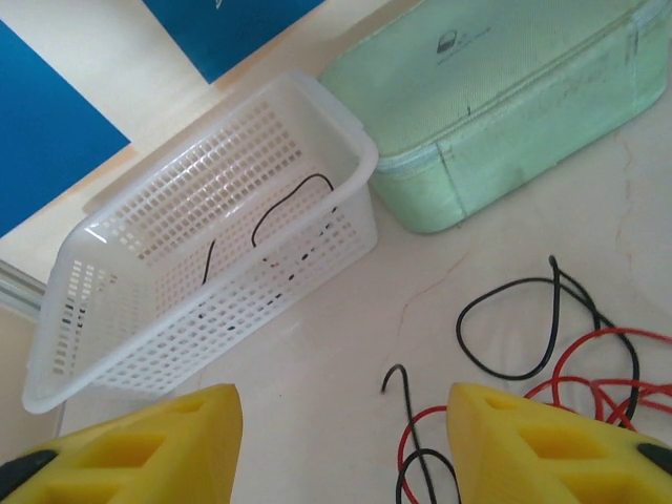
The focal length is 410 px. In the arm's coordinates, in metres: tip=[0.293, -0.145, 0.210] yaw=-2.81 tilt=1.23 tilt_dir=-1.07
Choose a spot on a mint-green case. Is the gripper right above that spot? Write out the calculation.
Mint-green case: at (475, 93)
Where the gripper would land: below the picture
Error right in the picture: about 0.066 m
Error up in the picture: about 0.256 m
Picture right, in the arm's axes = (cos(yaw), sin(yaw)) = (cos(-2.81), sin(-2.81)) = (-0.946, -0.326)
Picture up, in the arm's axes = (-sin(yaw), cos(yaw)) = (0.326, -0.946)
Move = error right * picture right + error up * picture up = 0.066 * (-0.946, -0.326) + 0.256 * (0.326, -0.946) = (0.021, -0.264) m
New position = tip + move = (0.293, -0.145) + (0.021, -0.264) = (0.314, -0.409) m
Length of the move = sqrt(0.021^2 + (-0.264)^2) = 0.265 m
Lined up (within 0.02 m)? 0.265 >= 0.02, so no
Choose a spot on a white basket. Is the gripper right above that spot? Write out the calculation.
White basket: at (131, 319)
Where the gripper would land: below the picture
Error right in the picture: about -0.346 m
Error up in the picture: about 0.220 m
Picture right, in the arm's axes = (cos(yaw), sin(yaw)) = (cos(-2.81), sin(-2.81)) = (-0.946, -0.326)
Picture up, in the arm's axes = (-sin(yaw), cos(yaw)) = (0.326, -0.946)
Move = error right * picture right + error up * picture up = -0.346 * (-0.946, -0.326) + 0.220 * (0.326, -0.946) = (0.399, -0.095) m
New position = tip + move = (0.293, -0.145) + (0.399, -0.095) = (0.692, -0.240) m
Length of the move = sqrt(0.399^2 + (-0.095)^2) = 0.410 m
Lined up (within 0.02 m)? 0.410 >= 0.02, so no
